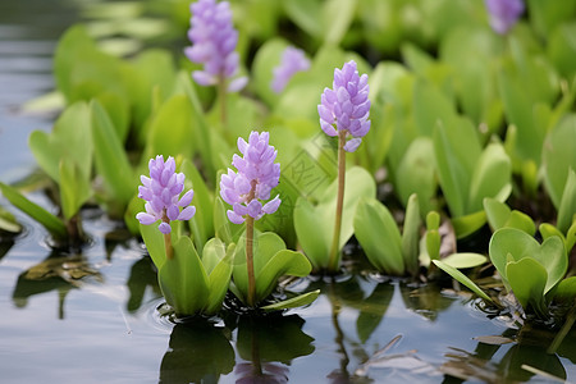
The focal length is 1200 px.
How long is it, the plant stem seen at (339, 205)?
143 mm
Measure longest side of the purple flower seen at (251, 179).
82 mm
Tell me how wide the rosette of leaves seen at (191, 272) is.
101 mm
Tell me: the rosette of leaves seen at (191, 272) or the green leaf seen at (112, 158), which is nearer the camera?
the rosette of leaves
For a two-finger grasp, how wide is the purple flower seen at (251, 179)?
48 mm
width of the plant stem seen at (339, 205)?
6 mm
